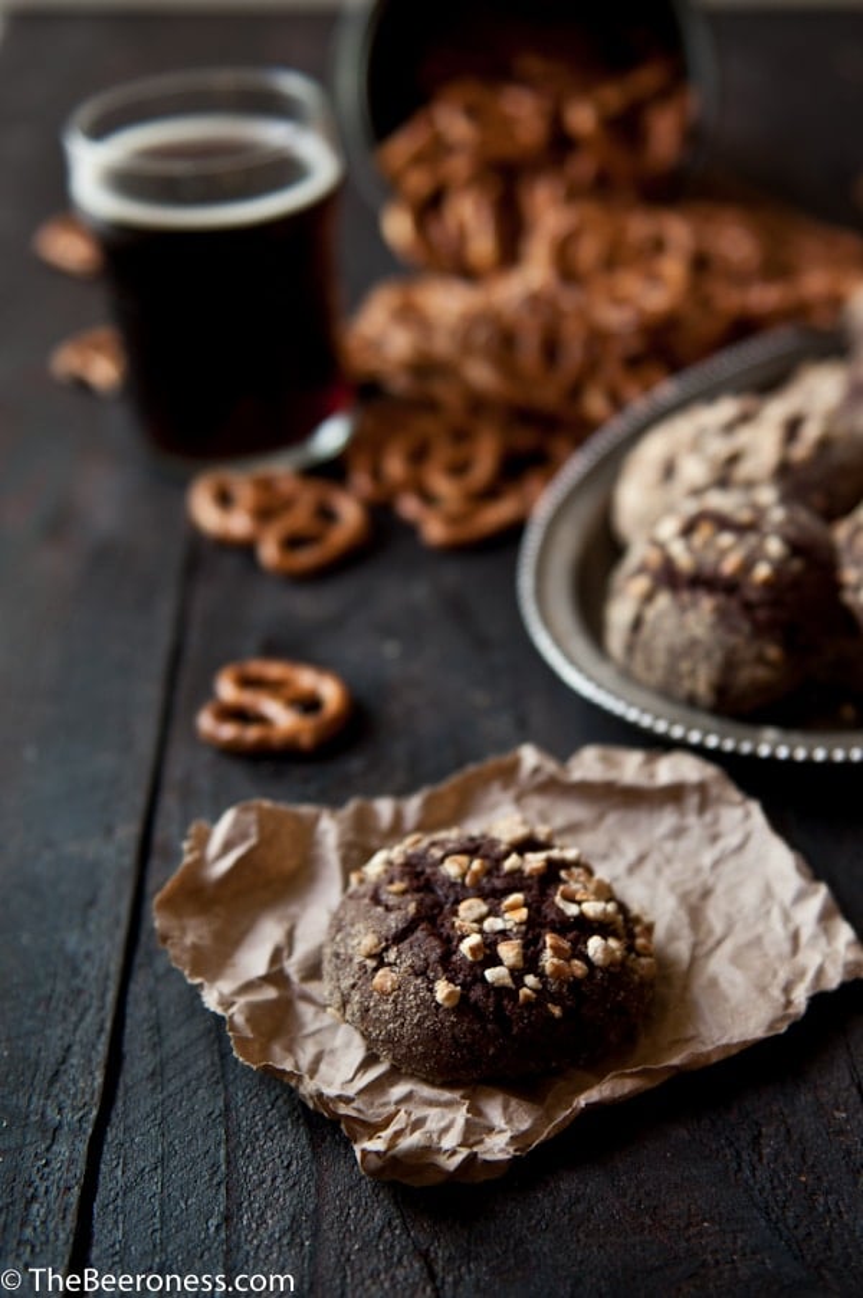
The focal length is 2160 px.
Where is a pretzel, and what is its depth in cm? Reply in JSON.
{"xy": [274, 707], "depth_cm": 56.3}
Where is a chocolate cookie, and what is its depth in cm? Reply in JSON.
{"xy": [488, 957], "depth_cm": 47.1}
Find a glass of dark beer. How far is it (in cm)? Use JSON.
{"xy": [219, 258], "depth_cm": 60.2}
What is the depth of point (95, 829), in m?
0.535
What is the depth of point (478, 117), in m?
0.714
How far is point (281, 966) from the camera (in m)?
0.488
